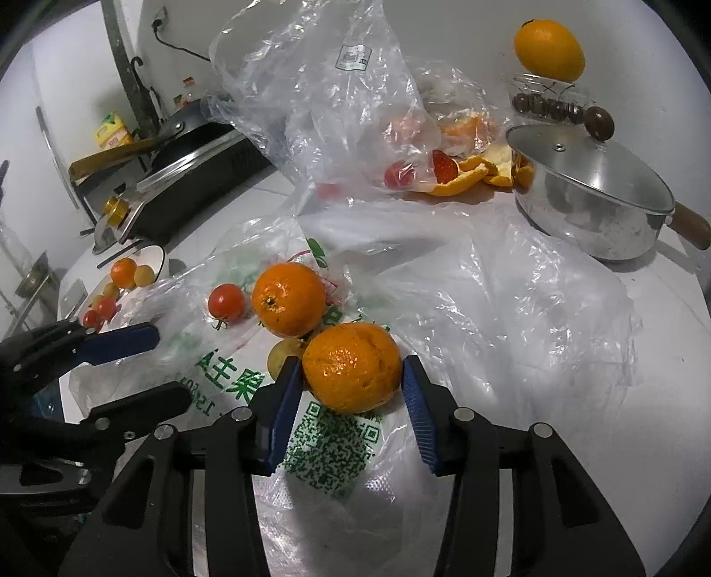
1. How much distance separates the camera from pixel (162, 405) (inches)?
3.8 inches
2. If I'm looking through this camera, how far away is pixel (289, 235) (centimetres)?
18.4 centimetres
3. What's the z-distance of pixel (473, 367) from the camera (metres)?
0.118 metres
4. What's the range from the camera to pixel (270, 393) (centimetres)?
8.9 centimetres
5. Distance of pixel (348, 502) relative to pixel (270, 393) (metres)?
0.066 metres
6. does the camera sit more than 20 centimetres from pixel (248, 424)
nope
